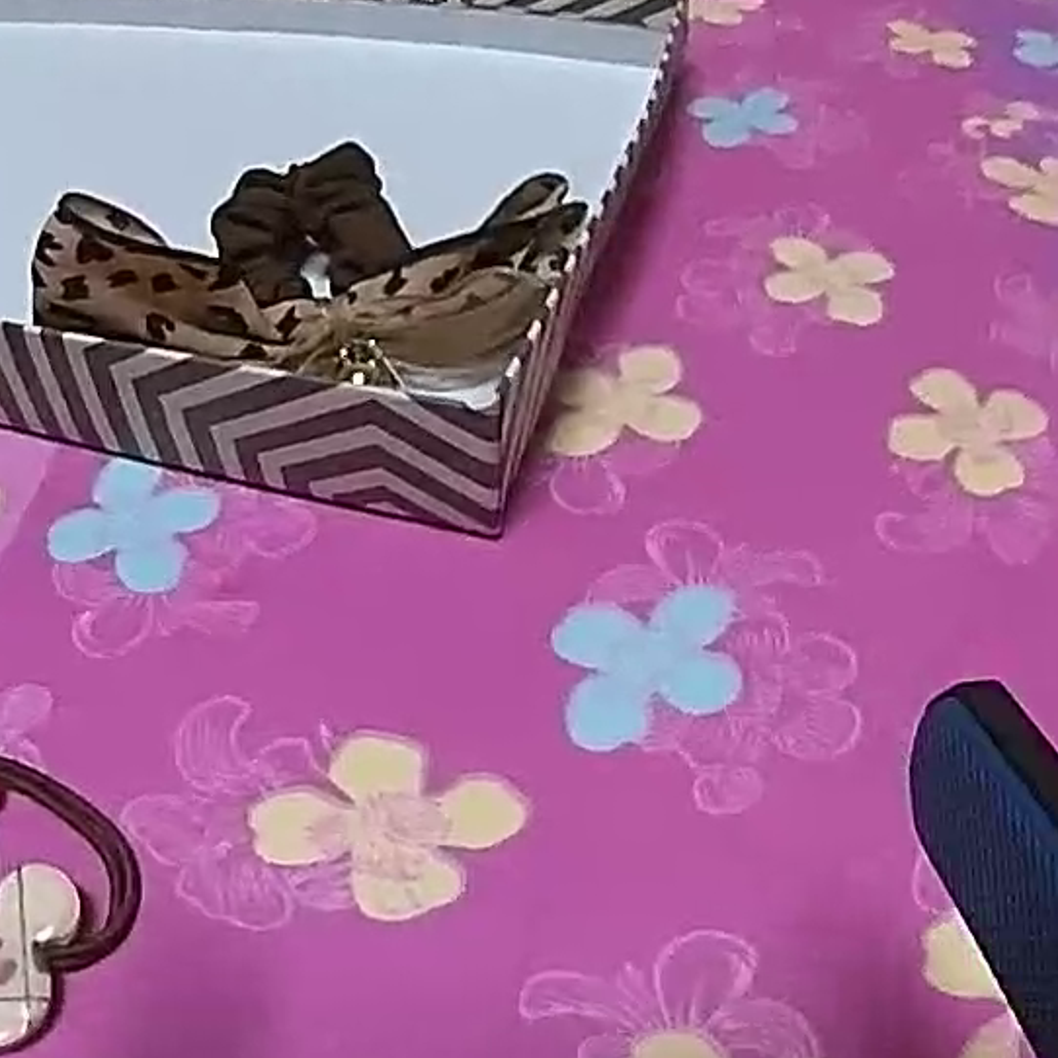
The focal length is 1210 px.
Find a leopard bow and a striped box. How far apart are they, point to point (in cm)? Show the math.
Leopard bow: at (447, 315), depth: about 27.9 cm
Striped box: at (403, 455), depth: about 24.0 cm
Difference across the image: about 3.1 cm
Depth difference = 27.9 - 24.0 = 3.9 cm
Distance = sqrt(difference across the image^2 + depth difference^2) = sqrt(3.1^2 + 3.9^2) = 5.0 cm
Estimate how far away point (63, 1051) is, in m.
0.167
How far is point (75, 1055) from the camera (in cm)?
16.7
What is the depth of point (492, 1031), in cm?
16.8
